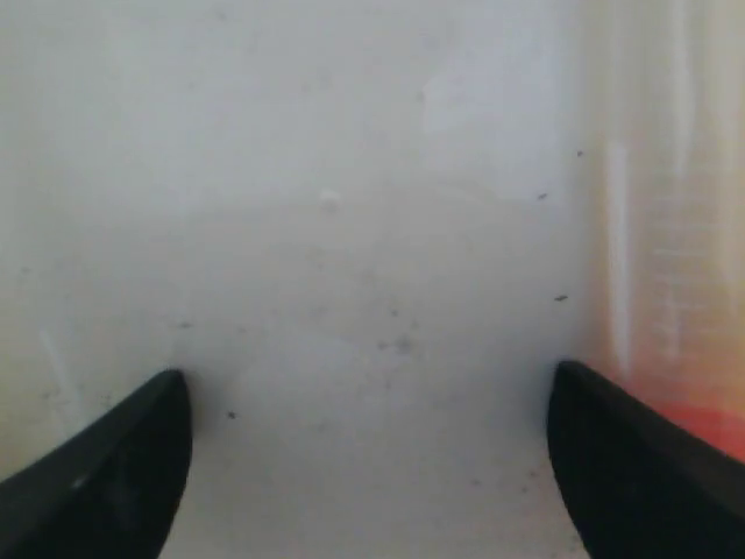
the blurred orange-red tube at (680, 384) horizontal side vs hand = right
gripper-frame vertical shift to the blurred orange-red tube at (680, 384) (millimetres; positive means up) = 7
